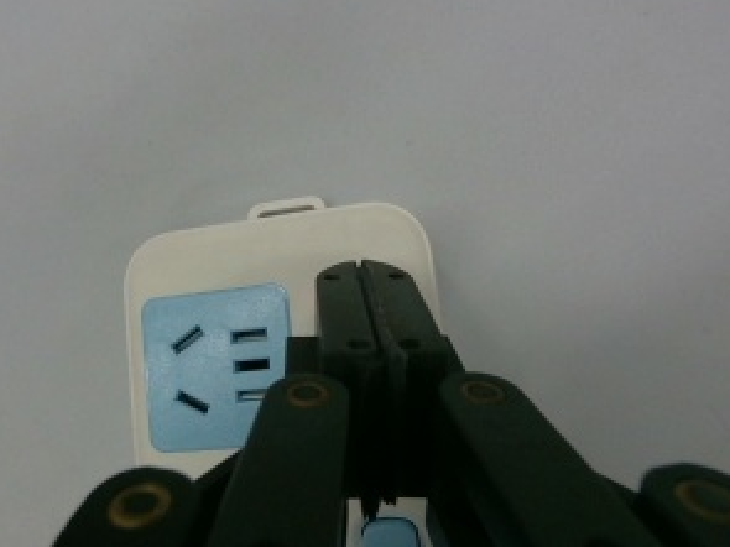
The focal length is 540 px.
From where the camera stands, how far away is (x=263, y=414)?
6.6 centimetres

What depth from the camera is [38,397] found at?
15.0 centimetres

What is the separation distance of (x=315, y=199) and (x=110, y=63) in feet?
0.263

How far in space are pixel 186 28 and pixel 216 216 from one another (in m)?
0.059

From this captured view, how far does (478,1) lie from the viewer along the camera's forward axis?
0.148 m

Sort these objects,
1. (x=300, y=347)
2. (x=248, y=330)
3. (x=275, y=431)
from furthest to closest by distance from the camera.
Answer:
(x=248, y=330), (x=300, y=347), (x=275, y=431)

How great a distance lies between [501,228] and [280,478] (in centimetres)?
10.1

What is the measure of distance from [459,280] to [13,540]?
0.482 feet

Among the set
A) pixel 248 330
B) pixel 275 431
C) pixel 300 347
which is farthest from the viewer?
pixel 248 330

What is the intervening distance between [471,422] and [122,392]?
116 millimetres

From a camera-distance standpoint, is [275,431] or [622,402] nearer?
[275,431]

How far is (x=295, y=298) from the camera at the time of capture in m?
0.115

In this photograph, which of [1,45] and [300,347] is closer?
[300,347]

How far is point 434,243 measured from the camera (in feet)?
0.467

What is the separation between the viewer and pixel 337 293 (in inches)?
3.53

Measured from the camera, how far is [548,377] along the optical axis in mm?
136

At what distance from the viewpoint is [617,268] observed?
13.7 centimetres

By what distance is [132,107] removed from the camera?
157mm

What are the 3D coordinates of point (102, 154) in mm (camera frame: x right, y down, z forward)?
(-80, -36, 156)

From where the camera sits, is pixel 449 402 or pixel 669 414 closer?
pixel 449 402

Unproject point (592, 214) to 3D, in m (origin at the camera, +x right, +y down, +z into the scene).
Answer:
(0.056, -0.015, 0.139)

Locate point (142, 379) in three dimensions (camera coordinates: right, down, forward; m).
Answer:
(-0.050, 0.024, 0.117)
